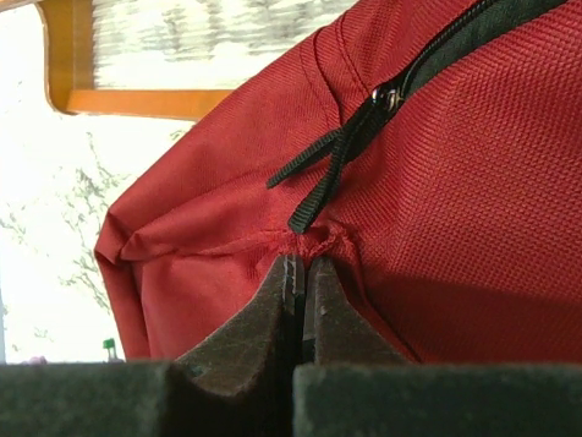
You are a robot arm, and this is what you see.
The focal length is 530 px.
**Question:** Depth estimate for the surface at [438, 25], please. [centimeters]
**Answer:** 14.0 centimeters

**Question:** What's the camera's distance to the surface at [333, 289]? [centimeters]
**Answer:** 11.2 centimeters

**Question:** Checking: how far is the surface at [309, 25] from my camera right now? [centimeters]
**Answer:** 30.3 centimeters

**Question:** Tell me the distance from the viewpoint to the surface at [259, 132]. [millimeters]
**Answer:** 214 millimeters

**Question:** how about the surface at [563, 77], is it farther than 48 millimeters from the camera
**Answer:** yes

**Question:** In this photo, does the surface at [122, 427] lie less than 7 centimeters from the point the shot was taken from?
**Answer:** yes

